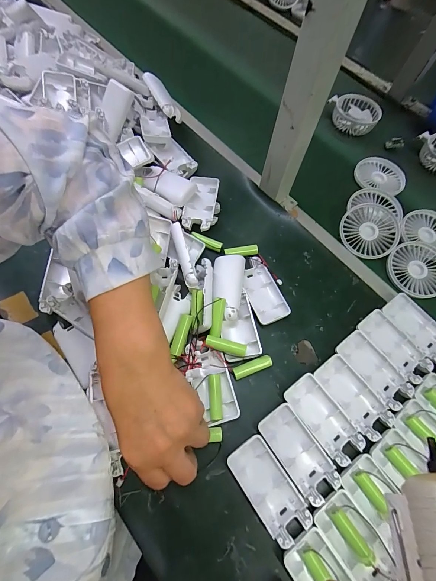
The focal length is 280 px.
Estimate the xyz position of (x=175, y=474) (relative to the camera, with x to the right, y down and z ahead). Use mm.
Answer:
(-38, 165, 249)

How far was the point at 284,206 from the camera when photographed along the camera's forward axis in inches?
17.71

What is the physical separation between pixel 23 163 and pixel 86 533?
276mm

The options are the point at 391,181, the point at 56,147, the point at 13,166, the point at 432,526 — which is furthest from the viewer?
the point at 391,181

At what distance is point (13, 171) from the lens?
7.47 inches

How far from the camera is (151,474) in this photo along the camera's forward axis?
24.6 centimetres

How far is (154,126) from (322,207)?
0.340m

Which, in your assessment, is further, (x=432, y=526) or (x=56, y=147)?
(x=56, y=147)

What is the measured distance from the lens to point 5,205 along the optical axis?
0.191 meters

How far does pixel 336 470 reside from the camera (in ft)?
0.970

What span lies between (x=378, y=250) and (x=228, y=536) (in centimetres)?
41.9

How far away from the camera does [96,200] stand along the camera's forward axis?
225 millimetres

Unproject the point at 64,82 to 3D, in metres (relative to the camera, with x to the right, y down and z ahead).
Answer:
(-0.233, -0.315, 0.421)

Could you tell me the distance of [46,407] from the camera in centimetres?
22.2

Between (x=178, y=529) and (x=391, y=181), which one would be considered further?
(x=391, y=181)

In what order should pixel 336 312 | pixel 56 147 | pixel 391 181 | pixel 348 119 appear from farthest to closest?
pixel 348 119, pixel 391 181, pixel 336 312, pixel 56 147

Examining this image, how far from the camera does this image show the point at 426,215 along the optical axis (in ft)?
1.534

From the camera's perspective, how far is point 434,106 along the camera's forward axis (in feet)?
1.867

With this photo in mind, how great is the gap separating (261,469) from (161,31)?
41.15 inches

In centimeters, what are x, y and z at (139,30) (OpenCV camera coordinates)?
(-23.0, -76.2, 81.3)

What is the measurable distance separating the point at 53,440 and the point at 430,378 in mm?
411

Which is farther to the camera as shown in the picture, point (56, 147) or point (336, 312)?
point (336, 312)

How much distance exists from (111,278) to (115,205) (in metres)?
0.063
